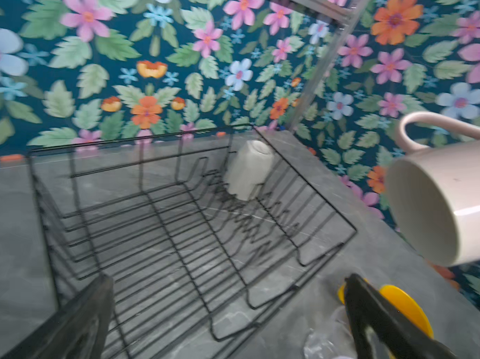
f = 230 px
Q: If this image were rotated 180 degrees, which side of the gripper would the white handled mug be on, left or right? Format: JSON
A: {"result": "left"}
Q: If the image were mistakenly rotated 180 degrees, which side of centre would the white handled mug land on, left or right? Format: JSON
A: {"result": "left"}
